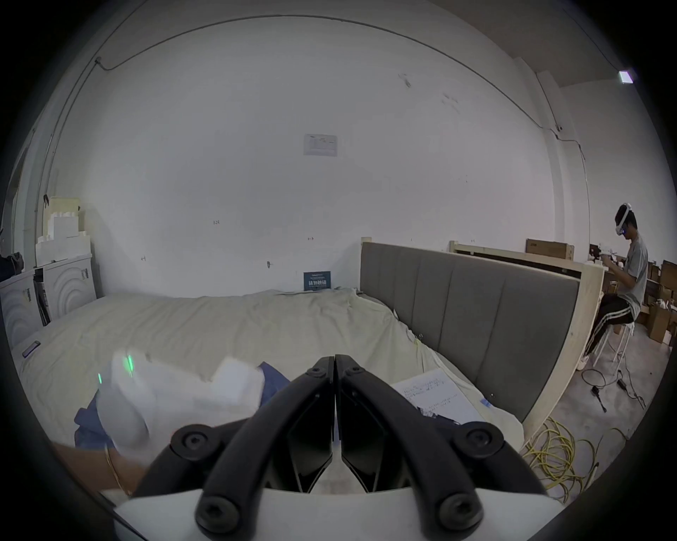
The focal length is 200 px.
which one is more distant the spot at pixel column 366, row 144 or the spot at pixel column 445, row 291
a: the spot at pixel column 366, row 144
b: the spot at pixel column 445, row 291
a
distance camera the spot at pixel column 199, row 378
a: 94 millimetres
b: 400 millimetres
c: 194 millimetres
b
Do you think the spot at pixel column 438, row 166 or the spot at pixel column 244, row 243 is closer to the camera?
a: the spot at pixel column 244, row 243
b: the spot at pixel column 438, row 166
a
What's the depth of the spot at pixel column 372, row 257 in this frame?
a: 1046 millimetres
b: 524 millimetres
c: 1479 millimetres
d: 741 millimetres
a
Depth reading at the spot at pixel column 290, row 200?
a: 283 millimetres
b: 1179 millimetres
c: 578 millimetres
b
